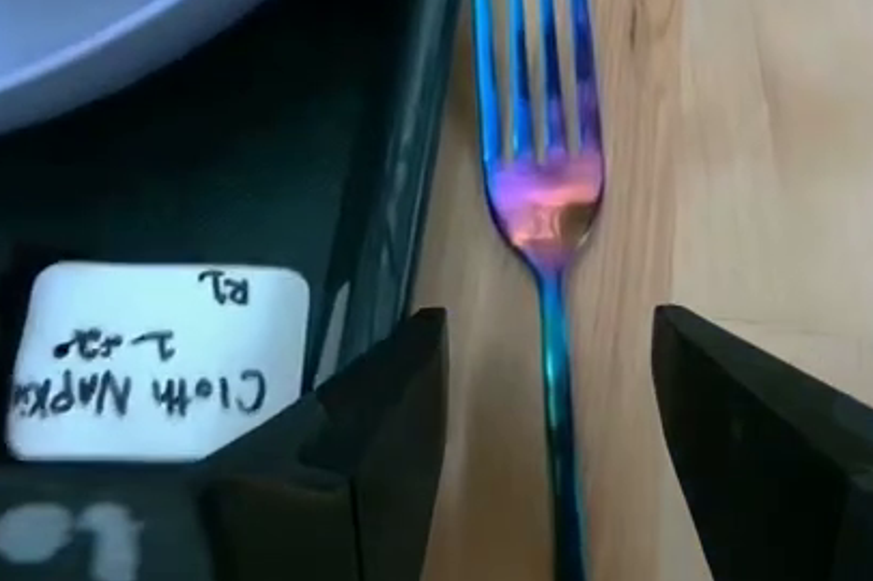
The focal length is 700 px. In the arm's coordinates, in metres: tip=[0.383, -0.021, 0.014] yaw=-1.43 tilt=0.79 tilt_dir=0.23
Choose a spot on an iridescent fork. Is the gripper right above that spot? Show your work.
Iridescent fork: pixel (549, 233)
Spot straight below the gripper: (559, 362)
Gap right in the picture ≈ -0.001 m
Gap up in the picture ≈ 0.024 m
Picture right, in the arm's axes = (cos(yaw), sin(yaw)) = (cos(-1.43), sin(-1.43)) = (0.140, -0.990)
Picture up, in the arm's axes = (-sin(yaw), cos(yaw)) = (0.990, 0.140)
Move = gap right × picture right + gap up × picture up = -0.001 × (0.140, -0.990) + 0.024 × (0.990, 0.140) = (0.024, 0.004) m
Goal = tip + move = (0.383, -0.021) + (0.024, 0.004) = (0.407, -0.017) m
Distance to move = √(0.024² + 0.004²) = 0.024 m
Lined up (within 0.02 m)? 0.024 ≥ 0.02, so no
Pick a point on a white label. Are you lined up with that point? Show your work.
White label: pixel (158, 392)
Spot straight below the gripper: (559, 362)
Gap right in the picture ≈ -0.065 m
Gap up in the picture ≈ -0.007 m
Picture right, in the arm's axes = (cos(yaw), sin(yaw)) = (cos(-1.43), sin(-1.43)) = (0.140, -0.990)
Picture up, in the arm's axes = (-sin(yaw), cos(yaw)) = (0.990, 0.140)
Move = gap right × picture right + gap up × picture up = -0.065 × (0.140, -0.990) + (-0.007) × (0.990, 0.140) = (-0.016, 0.063) m
Goal = tip + move = (0.383, -0.021) + (-0.016, 0.063) = (0.367, 0.042) m
Distance to move = √((-0.016)² + 0.063²) = 0.065 m
Lined up (within 0.02 m)? 0.065 ≥ 0.02, so no
